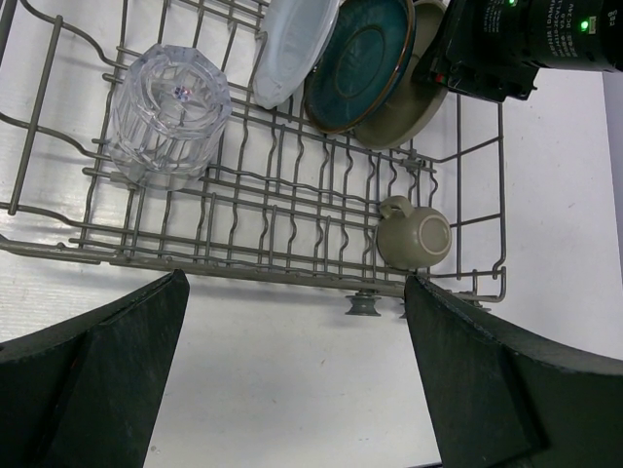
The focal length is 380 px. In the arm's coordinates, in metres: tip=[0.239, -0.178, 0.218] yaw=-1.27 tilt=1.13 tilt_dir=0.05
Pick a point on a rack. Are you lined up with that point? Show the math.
Rack: at (282, 210)
Going straight down, the gripper lands at: (194, 294)
Gap right in the picture ≈ 0.075 m
Gap up in the picture ≈ 0.081 m
Picture right, in the arm's axes = (cos(yaw), sin(yaw)) = (cos(-1.27), sin(-1.27)) = (0.296, -0.955)
Picture up, in the arm's axes = (-sin(yaw), cos(yaw)) = (0.955, 0.296)
Move = gap right · picture right + gap up · picture up = 0.075 · (0.296, -0.955) + 0.081 · (0.955, 0.296) = (0.100, -0.048) m
New position = tip + move = (0.239, -0.178) + (0.100, -0.048) = (0.339, -0.226) m
Distance to move = √(0.100² + (-0.048)²) = 0.111 m
Lined up (within 0.02 m)? 0.111 ≥ 0.02, so no
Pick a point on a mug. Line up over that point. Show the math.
Mug: at (414, 236)
Going straight down, the gripper lands at: (194, 294)
Gap right in the picture ≈ 0.190 m
Gap up in the picture ≈ 0.057 m
Picture right, in the arm's axes = (cos(yaw), sin(yaw)) = (cos(-1.27), sin(-1.27)) = (0.296, -0.955)
Picture up, in the arm's axes = (-sin(yaw), cos(yaw)) = (0.955, 0.296)
Move = gap right · picture right + gap up · picture up = 0.190 · (0.296, -0.955) + 0.057 · (0.955, 0.296) = (0.111, -0.165) m
New position = tip + move = (0.239, -0.178) + (0.111, -0.165) = (0.350, -0.343) m
Distance to move = √(0.111² + (-0.165)²) = 0.199 m
Lined up already (within 0.02 m)? 0.199 ≥ 0.02, so no
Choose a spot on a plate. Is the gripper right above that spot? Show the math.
Plate: at (364, 60)
Going straight down, the gripper lands at: (194, 294)
Gap right in the picture ≈ 0.112 m
Gap up in the picture ≈ 0.200 m
Picture right, in the arm's axes = (cos(yaw), sin(yaw)) = (cos(-1.27), sin(-1.27)) = (0.296, -0.955)
Picture up, in the arm's axes = (-sin(yaw), cos(yaw)) = (0.955, 0.296)
Move = gap right · picture right + gap up · picture up = 0.112 · (0.296, -0.955) + 0.200 · (0.955, 0.296) = (0.224, -0.048) m
New position = tip + move = (0.239, -0.178) + (0.224, -0.048) = (0.463, -0.226) m
Distance to move = √(0.224² + (-0.048)²) = 0.229 m
Lined up (within 0.02 m)? 0.229 ≥ 0.02, so no
